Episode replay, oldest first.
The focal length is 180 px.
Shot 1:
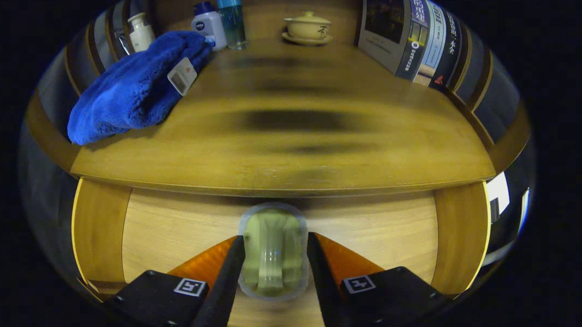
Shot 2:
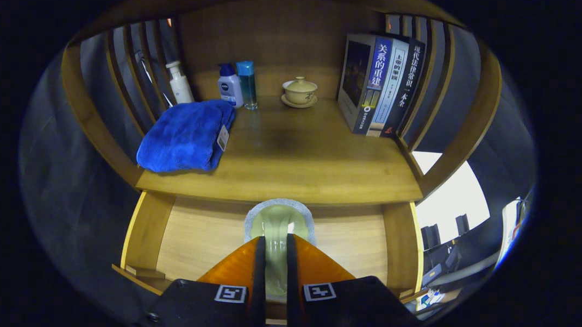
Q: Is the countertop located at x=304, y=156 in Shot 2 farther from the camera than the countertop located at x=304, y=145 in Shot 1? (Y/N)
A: Y.
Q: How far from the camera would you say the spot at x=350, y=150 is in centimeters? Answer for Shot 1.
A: ~11.4 cm.
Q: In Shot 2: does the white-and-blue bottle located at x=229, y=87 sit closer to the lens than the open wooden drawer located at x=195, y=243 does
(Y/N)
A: N.
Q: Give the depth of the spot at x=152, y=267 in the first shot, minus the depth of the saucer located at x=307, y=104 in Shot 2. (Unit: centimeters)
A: -27.5 cm.
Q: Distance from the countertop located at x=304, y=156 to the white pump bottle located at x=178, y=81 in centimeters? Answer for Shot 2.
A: ~36.1 cm.
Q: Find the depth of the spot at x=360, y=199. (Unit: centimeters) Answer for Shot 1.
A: ~22.6 cm.
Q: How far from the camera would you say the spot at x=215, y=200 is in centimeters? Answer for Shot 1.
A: ~21.7 cm.
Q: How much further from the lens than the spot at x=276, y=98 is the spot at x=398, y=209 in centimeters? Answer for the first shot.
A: ~7.4 cm.
